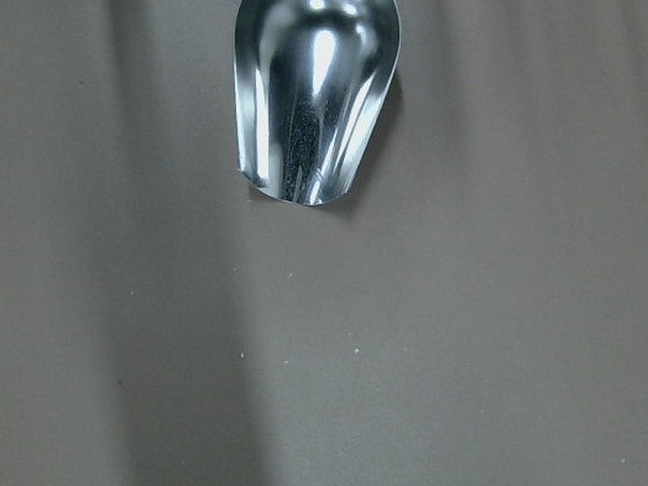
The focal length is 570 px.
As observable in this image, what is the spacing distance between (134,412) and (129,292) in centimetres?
7.6

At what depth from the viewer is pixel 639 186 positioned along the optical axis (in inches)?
14.18

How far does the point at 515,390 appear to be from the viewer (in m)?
0.365

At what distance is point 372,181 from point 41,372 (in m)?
0.244

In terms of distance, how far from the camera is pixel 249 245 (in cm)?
36.8

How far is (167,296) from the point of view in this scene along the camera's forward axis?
37.0 centimetres

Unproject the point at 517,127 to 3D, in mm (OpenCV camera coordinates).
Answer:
(124, -74, 361)

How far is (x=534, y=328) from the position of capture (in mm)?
364

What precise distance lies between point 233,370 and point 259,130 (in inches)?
6.00

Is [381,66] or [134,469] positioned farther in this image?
[134,469]

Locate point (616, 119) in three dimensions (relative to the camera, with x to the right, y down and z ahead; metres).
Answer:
(0.188, -0.080, 0.360)

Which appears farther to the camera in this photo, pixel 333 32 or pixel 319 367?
pixel 319 367

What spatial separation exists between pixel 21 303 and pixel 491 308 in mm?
300

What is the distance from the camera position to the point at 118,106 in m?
0.368

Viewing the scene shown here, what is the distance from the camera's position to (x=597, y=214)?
14.23 inches

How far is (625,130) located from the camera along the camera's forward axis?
36.0cm

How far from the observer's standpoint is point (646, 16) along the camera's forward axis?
358 mm

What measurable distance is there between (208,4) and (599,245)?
29.5 cm

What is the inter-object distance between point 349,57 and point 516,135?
11.9 centimetres

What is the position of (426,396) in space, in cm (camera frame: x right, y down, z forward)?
(6.5, 9.8, 36.7)
